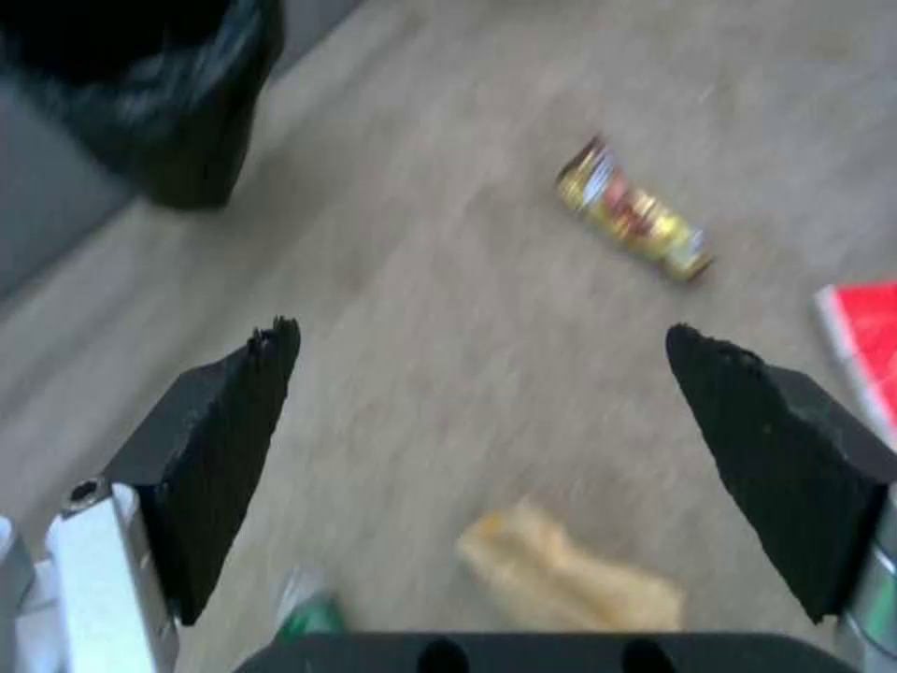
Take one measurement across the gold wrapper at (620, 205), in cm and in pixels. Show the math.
True span ~ 19.5 cm
Endpoints: (571, 161), (697, 274)
Span in pixels = sqrt((697 - 571)**2 + (274 - 161)**2) = 169 px
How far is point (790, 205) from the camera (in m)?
0.550
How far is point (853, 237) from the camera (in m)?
0.516
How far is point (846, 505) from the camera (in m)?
0.072
